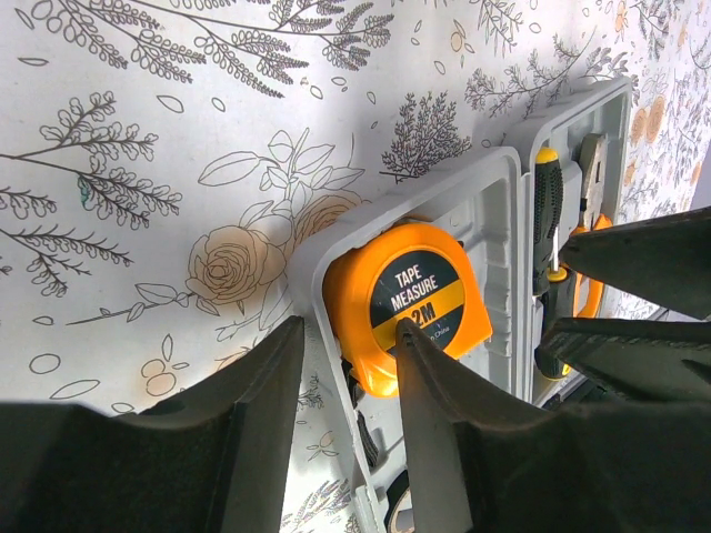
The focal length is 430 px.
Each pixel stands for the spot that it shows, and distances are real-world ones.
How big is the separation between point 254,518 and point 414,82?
6.10 inches

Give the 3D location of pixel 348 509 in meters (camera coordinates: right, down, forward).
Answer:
(-0.005, 0.122, 0.221)

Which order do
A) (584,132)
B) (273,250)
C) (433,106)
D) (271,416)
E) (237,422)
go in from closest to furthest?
(237,422) < (271,416) < (273,250) < (433,106) < (584,132)

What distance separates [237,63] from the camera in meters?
0.121

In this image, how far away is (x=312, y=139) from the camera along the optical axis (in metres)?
0.145

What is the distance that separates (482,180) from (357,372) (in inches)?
3.73

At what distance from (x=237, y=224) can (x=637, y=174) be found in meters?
0.382

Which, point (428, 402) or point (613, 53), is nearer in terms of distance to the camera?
point (428, 402)

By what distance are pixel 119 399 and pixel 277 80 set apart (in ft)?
0.346

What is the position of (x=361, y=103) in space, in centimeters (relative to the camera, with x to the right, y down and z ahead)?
(0.1, -6.0, 15.4)

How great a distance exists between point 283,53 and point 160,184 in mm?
54

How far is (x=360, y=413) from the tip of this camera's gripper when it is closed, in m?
0.054

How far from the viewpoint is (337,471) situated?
20.5 cm

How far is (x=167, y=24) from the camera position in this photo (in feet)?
0.350

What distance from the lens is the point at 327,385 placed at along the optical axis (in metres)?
0.165

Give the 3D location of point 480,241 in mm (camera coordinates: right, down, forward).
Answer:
(60, -15, 213)

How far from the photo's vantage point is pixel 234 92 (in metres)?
0.123

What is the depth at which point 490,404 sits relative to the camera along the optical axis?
0.076 meters

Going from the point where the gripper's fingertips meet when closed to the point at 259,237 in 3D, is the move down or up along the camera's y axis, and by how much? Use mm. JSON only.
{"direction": "up", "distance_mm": 30}

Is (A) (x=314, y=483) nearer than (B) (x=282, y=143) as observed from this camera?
No

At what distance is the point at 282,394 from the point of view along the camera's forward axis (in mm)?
107

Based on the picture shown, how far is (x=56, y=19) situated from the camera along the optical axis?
9.3 centimetres

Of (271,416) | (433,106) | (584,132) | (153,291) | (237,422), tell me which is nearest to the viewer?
(237,422)

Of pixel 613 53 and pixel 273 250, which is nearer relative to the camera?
pixel 273 250

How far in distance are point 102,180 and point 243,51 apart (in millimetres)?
52

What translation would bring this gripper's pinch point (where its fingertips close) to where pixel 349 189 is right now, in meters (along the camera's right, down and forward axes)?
(0.001, -0.050, 0.012)

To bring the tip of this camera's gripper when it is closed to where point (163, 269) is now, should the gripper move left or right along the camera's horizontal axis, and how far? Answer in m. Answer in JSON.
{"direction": "left", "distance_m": 0.052}
